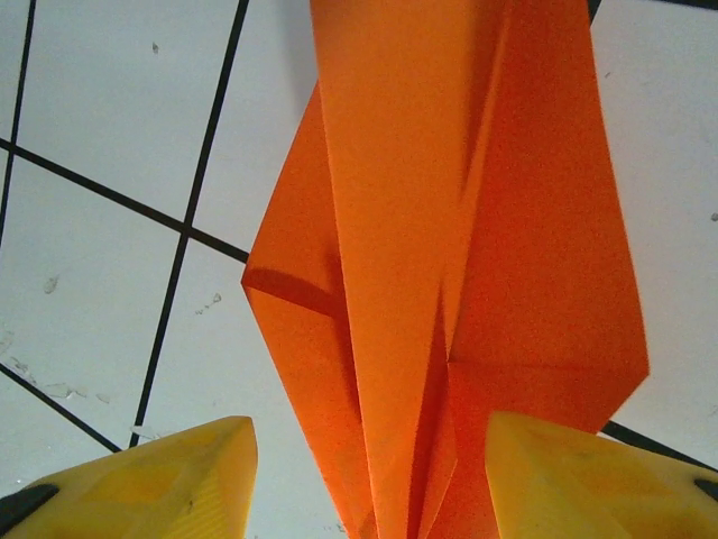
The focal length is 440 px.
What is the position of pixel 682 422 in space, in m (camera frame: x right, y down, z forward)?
(0.079, 0.036, 0.107)

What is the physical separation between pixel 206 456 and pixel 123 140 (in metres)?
0.137

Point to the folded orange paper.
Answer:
(448, 225)

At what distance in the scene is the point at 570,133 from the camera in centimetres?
10.7

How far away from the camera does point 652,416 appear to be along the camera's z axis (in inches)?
4.30

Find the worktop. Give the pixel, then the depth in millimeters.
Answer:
[111, 225], 171 millimeters

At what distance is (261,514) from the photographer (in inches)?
6.21

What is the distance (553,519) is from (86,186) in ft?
0.619

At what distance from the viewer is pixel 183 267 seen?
160mm

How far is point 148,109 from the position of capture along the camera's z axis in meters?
0.159

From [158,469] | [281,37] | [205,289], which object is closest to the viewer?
[158,469]

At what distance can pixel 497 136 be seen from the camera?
108 millimetres

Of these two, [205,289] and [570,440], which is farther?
[205,289]

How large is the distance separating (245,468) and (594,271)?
9.2cm

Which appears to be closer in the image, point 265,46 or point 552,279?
point 552,279

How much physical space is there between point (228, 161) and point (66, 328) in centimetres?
10.8

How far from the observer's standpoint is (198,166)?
0.502 feet

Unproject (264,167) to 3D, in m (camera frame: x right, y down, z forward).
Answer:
(-0.031, -0.034, 0.143)

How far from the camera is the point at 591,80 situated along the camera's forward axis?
0.105 meters
